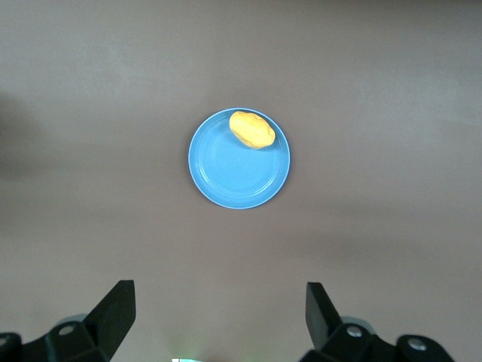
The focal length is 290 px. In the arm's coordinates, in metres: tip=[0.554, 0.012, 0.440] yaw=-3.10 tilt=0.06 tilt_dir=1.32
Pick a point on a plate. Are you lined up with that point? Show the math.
Plate: pixel (237, 173)
Spot straight below the gripper: (239, 173)
Gap right in the image ≈ -0.003 m
Gap up in the image ≈ 0.000 m
Image right, in the arm's axes = (cos(yaw), sin(yaw)) = (cos(-3.10), sin(-3.10)) = (-0.999, -0.042)
Image up, in the arm's axes = (-sin(yaw), cos(yaw)) = (0.042, -0.999)
Move = gap right × image right + gap up × image up = -0.003 × (-0.999, -0.042) + 0.000 × (0.042, -0.999) = (0.003, 0.000) m
Target = tip + move = (0.554, 0.012) + (0.003, 0.000) = (0.557, 0.012) m
Distance to move = √(0.003² + 0.000²) = 0.003 m
Lined up (within 0.02 m)? 0.003 < 0.02, so yes
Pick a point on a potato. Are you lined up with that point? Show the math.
Potato: pixel (252, 128)
Spot straight below the gripper: (239, 173)
Gap right in the image ≈ 0.028 m
Gap up in the image ≈ 0.090 m
Image right, in the arm's axes = (cos(yaw), sin(yaw)) = (cos(-3.10), sin(-3.10)) = (-0.999, -0.042)
Image up, in the arm's axes = (-sin(yaw), cos(yaw)) = (0.042, -0.999)
Move = gap right × image right + gap up × image up = 0.028 × (-0.999, -0.042) + 0.090 × (0.042, -0.999) = (-0.024, -0.091) m
Target = tip + move = (0.554, 0.012) + (-0.024, -0.091) = (0.530, -0.079) m
Distance to move = √((-0.024)² + (-0.091)²) = 0.094 m
Lined up (within 0.02 m)? 0.094 ≥ 0.02, so no
